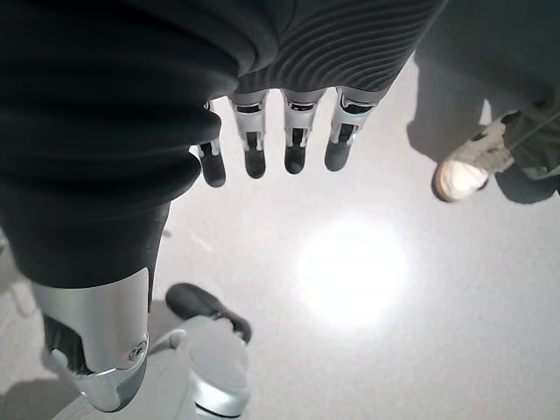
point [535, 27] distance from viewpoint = 65.0 centimetres
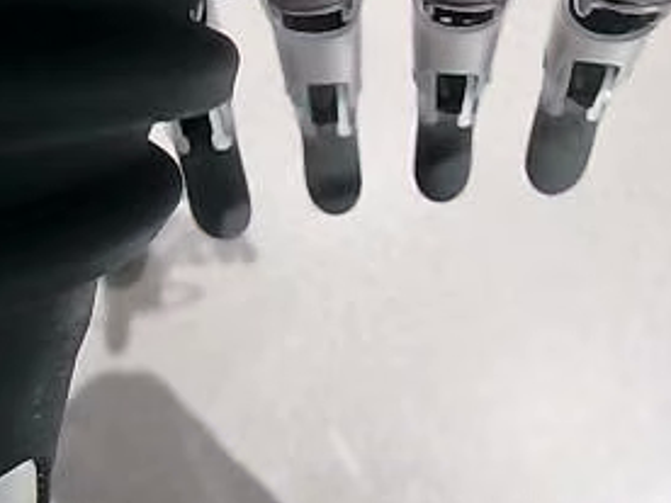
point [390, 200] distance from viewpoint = 58.4 centimetres
